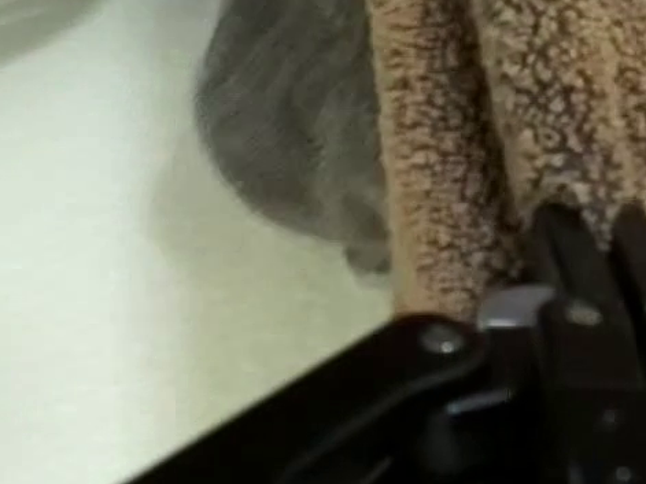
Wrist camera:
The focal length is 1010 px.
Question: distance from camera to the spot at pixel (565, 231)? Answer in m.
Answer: Looks like 0.154 m.

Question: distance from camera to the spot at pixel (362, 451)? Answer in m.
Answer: Looks like 0.105 m.

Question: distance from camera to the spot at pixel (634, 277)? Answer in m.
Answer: Looks like 0.140 m.

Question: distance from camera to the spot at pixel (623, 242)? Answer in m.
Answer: Looks like 0.150 m.

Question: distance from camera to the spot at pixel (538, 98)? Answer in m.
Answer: Looks like 0.167 m.

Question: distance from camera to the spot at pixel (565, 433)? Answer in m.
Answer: Looks like 0.096 m.

